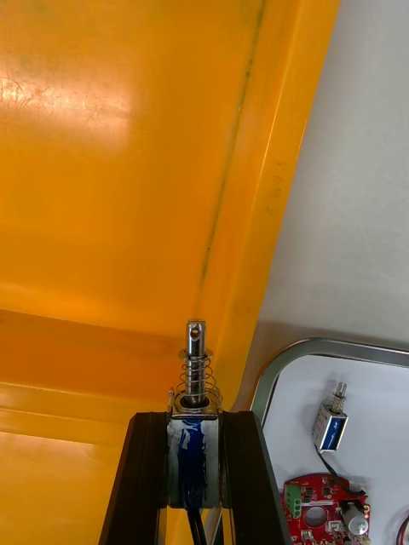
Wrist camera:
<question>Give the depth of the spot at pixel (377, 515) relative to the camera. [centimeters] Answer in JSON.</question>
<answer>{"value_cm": 28.6}</answer>
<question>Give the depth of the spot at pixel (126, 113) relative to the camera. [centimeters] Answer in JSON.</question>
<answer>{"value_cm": 19.5}</answer>
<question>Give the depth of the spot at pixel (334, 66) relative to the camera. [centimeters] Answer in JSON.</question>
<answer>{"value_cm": 19.6}</answer>
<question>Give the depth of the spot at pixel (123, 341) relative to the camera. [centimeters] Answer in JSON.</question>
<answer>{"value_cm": 21.8}</answer>
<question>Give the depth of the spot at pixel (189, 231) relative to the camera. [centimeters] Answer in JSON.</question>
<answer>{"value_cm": 21.5}</answer>
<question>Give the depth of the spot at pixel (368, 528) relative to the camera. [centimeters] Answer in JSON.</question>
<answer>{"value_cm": 26.4}</answer>
